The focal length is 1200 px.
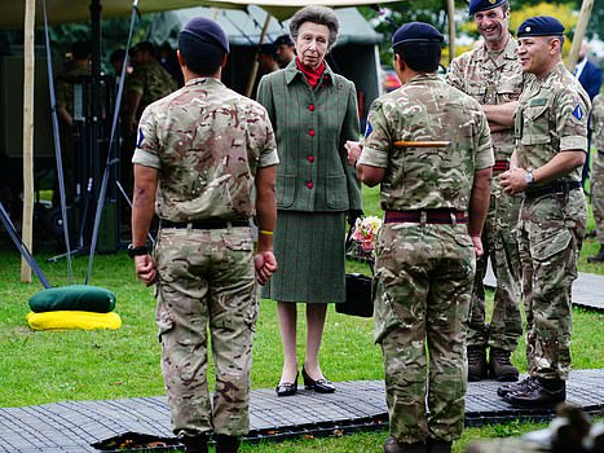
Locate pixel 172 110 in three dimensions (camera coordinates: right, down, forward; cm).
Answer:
(-57, -51, 531)

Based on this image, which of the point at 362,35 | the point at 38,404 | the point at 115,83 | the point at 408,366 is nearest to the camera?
the point at 408,366

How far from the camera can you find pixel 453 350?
18.8 feet

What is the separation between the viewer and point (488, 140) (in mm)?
5885

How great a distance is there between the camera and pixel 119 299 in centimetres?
1076

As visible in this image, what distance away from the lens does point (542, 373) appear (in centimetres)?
661

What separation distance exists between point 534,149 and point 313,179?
126 cm

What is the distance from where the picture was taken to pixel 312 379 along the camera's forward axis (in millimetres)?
7066

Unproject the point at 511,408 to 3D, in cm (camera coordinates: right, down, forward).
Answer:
(116, 100, 660)

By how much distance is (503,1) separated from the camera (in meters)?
7.31

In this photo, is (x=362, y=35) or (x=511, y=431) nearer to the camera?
(x=511, y=431)

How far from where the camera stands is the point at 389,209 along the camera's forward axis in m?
5.76

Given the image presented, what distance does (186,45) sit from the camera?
212 inches

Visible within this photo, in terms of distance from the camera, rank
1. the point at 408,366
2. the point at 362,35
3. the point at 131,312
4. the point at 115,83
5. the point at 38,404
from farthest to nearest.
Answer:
the point at 362,35, the point at 115,83, the point at 131,312, the point at 38,404, the point at 408,366

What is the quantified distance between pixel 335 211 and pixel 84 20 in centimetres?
1393

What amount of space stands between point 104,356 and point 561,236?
11.1ft

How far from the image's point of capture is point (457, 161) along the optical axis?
18.7 feet

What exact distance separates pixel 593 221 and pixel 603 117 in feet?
11.4

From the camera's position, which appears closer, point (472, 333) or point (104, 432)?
point (104, 432)

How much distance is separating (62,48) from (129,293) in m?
20.0

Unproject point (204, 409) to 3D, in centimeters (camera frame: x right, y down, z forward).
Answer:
(-43, 81, 532)

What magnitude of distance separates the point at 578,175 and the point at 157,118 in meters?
2.56

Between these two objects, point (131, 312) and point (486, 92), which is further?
point (131, 312)
